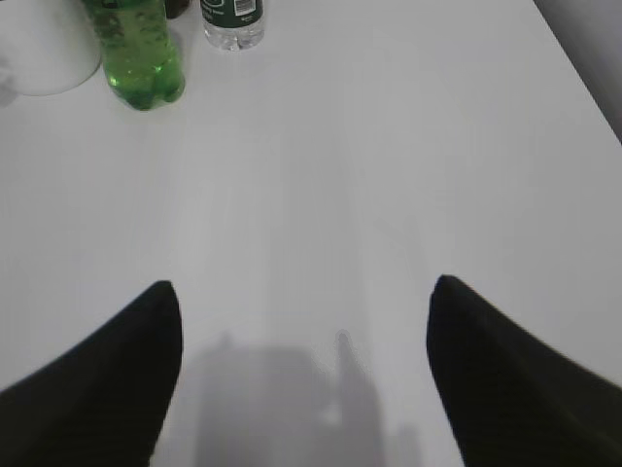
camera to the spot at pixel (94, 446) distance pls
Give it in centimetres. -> Around 7.5 centimeters.
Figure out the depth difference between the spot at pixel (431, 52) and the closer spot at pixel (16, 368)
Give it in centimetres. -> Around 16.4 centimeters.
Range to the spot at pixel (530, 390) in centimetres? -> Around 7.2 centimeters.
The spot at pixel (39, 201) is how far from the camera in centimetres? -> Around 32.6 centimeters.
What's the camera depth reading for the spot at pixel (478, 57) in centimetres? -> Around 42.2 centimeters.
